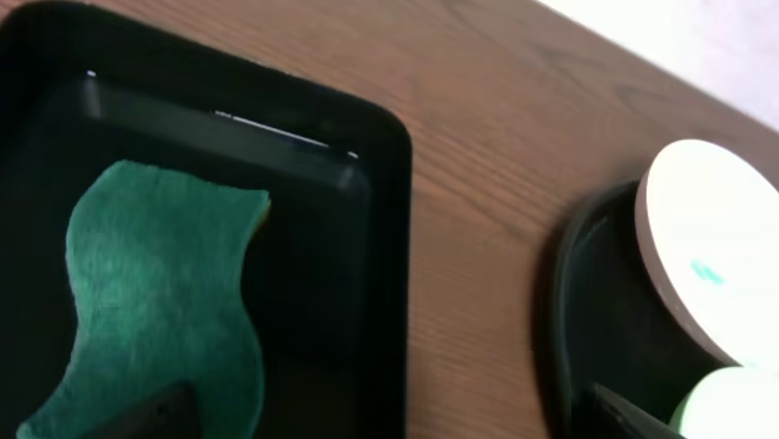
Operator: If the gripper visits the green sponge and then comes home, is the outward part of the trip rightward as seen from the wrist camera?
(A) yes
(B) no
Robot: (B)
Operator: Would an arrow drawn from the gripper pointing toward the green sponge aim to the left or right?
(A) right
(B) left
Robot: (B)
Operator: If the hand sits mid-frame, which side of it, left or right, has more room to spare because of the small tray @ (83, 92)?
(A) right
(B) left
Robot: (A)
